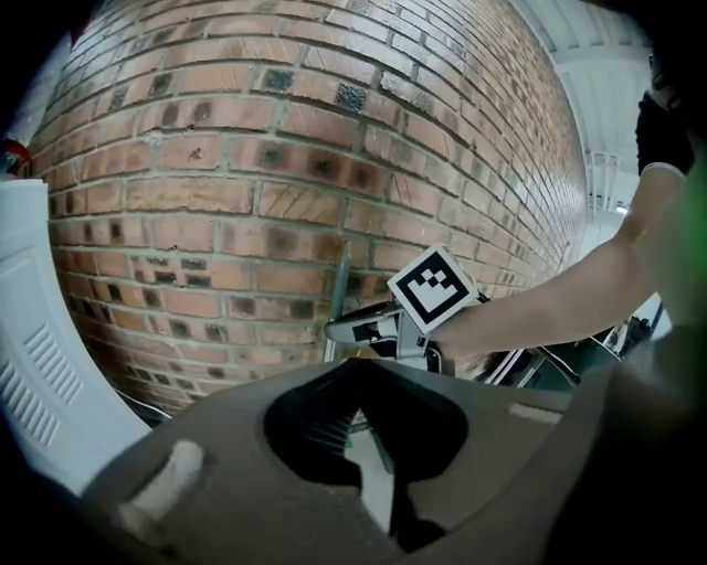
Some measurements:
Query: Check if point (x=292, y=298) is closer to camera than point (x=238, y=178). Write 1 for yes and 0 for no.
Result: 0
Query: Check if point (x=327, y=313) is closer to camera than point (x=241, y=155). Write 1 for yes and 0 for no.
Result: 0
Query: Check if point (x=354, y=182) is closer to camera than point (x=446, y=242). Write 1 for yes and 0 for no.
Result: 1
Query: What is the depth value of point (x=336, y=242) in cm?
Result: ~26.1 centimeters.
